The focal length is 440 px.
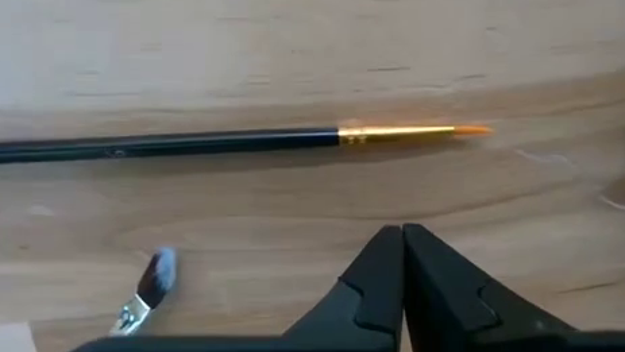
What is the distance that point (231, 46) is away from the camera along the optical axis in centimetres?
9.5

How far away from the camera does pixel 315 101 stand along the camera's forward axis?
0.10 metres

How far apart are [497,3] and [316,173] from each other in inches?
2.22

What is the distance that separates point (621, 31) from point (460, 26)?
4.0 centimetres

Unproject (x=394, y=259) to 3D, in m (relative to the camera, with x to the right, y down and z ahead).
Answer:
(0.016, 0.016, 0.081)

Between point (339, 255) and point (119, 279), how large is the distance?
53 millimetres

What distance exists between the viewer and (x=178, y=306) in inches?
4.46

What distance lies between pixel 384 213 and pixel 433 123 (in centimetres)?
2.5

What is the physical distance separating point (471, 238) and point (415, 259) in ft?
0.11

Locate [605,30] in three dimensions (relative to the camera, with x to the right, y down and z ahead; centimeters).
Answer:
(6.9, -3.4, 9.4)

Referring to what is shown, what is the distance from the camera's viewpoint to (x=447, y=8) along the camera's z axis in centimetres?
9.2

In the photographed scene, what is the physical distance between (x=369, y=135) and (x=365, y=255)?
0.03 metres

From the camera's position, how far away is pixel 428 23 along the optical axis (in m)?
0.09

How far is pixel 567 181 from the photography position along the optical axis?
4.12 inches

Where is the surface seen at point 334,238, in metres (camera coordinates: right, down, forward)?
(0.006, 0.015, 0.108)

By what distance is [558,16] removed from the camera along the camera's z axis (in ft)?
0.30

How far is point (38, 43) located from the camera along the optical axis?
0.311 feet

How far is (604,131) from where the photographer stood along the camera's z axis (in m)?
0.10
